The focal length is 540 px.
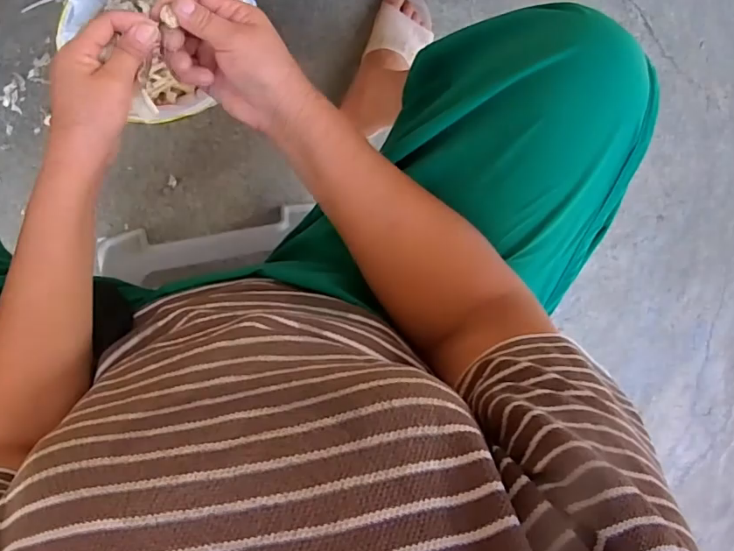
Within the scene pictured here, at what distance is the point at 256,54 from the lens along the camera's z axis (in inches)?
13.54

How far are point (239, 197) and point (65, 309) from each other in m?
0.493

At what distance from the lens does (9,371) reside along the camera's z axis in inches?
11.38

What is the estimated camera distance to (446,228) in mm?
378

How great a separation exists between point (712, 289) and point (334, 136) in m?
1.252

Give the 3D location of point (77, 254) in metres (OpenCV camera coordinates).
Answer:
(-0.189, -0.015, 0.319)

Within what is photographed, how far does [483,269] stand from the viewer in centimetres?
37.2

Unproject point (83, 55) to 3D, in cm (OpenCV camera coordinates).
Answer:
(-18.0, -15.3, 30.6)

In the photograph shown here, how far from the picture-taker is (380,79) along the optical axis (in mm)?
701

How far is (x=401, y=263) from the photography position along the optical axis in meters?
0.378

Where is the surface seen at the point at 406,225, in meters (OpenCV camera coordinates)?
(0.029, -0.034, 0.377)

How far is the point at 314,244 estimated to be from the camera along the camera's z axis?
0.485m

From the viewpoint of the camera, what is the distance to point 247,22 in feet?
1.142

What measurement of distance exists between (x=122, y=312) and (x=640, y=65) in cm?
45.0

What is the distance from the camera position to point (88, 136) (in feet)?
1.008

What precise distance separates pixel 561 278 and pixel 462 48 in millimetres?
206
